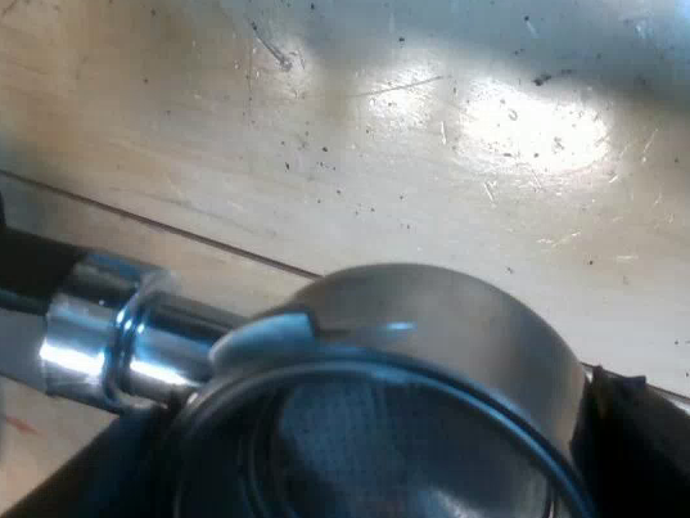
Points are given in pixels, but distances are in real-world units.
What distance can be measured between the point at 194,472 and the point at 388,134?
15.3cm

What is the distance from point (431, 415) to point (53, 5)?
9.54 inches

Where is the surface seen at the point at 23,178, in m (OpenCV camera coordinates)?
(-0.133, -0.033, 0.336)

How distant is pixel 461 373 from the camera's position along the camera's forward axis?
9.3cm

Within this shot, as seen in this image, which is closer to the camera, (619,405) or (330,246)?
(619,405)

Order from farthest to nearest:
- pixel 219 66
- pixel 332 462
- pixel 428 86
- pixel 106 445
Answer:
pixel 219 66
pixel 428 86
pixel 332 462
pixel 106 445

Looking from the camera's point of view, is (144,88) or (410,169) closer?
(410,169)

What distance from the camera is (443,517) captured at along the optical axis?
0.118m

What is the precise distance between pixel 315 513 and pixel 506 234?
0.129m

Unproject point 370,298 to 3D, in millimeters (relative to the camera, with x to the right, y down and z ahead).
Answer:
(4, 6, 109)

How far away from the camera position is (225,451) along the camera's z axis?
11.4cm

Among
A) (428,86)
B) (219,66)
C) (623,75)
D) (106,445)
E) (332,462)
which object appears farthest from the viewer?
(219,66)

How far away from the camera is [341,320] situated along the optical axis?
0.339 ft

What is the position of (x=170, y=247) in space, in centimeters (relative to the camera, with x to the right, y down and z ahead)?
(-6.7, -0.4, 30.7)

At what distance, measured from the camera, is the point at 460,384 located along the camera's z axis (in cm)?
9.2

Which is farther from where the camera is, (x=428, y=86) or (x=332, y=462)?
(x=428, y=86)

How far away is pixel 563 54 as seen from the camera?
20.5cm

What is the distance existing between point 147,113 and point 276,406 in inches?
7.67

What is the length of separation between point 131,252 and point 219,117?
78mm

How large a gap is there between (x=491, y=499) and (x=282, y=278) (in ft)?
0.579

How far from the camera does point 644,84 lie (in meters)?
0.197

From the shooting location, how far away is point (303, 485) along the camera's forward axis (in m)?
0.122

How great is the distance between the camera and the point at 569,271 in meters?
0.225
